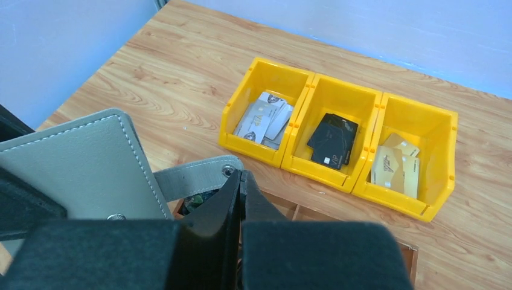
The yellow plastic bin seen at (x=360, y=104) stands 79mm high.
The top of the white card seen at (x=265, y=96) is 16mm above the tabletop.
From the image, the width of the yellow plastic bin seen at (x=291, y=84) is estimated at 118mm.
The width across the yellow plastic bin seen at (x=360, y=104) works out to 117mm.
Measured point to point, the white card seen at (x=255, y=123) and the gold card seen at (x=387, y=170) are 247mm apart.
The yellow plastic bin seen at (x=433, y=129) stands 79mm high.
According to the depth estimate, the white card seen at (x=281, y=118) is 502mm from the camera.
